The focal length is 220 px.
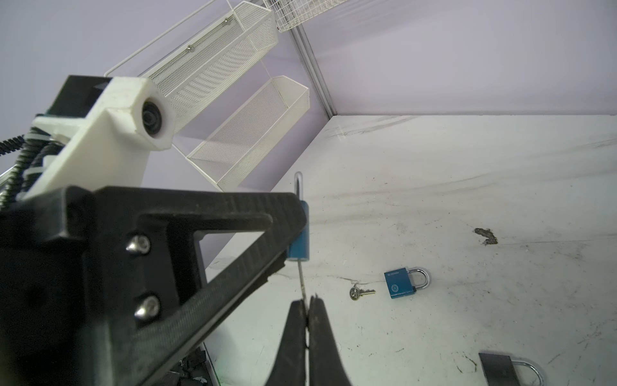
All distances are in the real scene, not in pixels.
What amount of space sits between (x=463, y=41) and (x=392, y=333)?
0.52m

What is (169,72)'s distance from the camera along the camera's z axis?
0.48 m

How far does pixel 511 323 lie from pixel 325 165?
46.9 cm

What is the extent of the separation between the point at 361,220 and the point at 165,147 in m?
0.39

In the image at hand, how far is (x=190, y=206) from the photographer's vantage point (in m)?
0.09

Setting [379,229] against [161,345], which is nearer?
[161,345]

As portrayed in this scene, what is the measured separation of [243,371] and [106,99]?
0.43 meters

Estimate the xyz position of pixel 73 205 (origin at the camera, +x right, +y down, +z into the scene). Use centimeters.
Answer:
(-7.7, 0.6, 7.2)

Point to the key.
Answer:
(301, 277)

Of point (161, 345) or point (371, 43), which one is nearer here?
point (161, 345)

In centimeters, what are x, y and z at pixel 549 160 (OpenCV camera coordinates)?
(40.2, -3.9, 35.4)

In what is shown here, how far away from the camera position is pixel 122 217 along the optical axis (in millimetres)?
78

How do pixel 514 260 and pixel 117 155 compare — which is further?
pixel 514 260

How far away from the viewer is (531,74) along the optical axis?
15.86 inches

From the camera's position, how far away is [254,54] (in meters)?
0.47

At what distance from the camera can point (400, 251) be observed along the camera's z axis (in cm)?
37.8

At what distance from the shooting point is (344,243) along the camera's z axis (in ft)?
1.45

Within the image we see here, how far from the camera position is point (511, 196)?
0.35 metres
